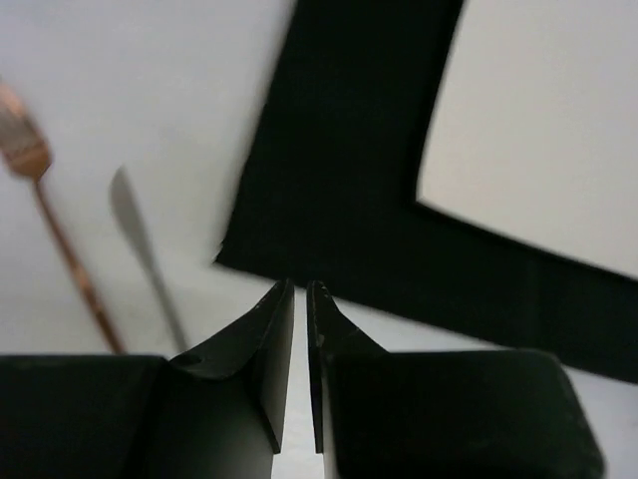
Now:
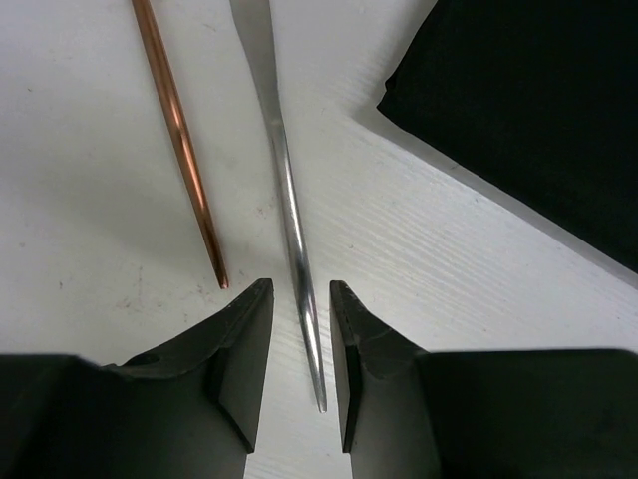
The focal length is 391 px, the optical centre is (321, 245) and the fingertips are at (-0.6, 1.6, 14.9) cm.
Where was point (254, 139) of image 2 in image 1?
[147, 290]
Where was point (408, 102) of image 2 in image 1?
[239, 251]
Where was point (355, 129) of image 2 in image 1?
[208, 274]
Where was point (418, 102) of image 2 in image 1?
[246, 249]
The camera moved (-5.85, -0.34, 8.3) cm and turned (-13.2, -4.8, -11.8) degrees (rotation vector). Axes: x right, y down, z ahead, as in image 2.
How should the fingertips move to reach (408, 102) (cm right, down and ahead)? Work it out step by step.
Match in image 1: (239, 251)
Lens distortion: small
Corrected for the turn = (239, 251) rotated by (13.2, 4.8, 11.8) degrees = (281, 147)
Disparity in x = 281 − 408 = -127 px
Pixels from centre = 281 − 321 = -40 px
Depth = (focal length × move right − pixels from centre × move ahead) / disparity = (391 × (-5.85) − (-40) × 8.3) / (-127) = (-2287.35 − (-332)) / (-127) = -1955.35 / (-127) = 15.4 cm
Right of the camera = (x − centre x) × depth / focal length = (408 − 321) × 15.4 / 391 = 3.4 cm
Down from the camera = (y − centre y) × depth / focal length = (102 − 245) × 15.4 / 391 = -5.6 cm
From the fingertips = (right, down, depth) − fingertips = (3.4, -5.6, 15.4) − (-0.6, 1.6, 14.9) = (4.0, -7.2, 0.5) cm
Would the fingertips close on that exact spot? no
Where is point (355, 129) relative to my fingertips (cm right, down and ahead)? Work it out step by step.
Match in image 1: (208, 274)
Lens distortion: small
Corrected for the turn = (208, 274) rotated by (13.2, 4.8, 11.8) degrees = (247, 164)
Disparity in x = 247 − 355 = -108 px
Pixels from centre = 247 − 321 = -74 px
Depth = (focal length × move right − pixels from centre × move ahead) / disparity = (391 × (-5.85) − (-74) × 8.3) / (-108) = (-2287.35 − (-614.2)) / (-108) = -1673.15 / (-108) = 15.5 cm
Right of the camera = (x − centre x) × depth / focal length = (355 − 321) × 15.5 / 391 = 1.3 cm
Down from the camera = (y − centre y) × depth / focal length = (129 − 245) × 15.5 / 391 = -4.6 cm
From the fingertips = (right, down, depth) − fingertips = (1.3, -4.6, 15.5) − (-0.6, 1.6, 14.9) = (1.9, -6.2, 0.6) cm
Would the fingertips close on that exact spot? no
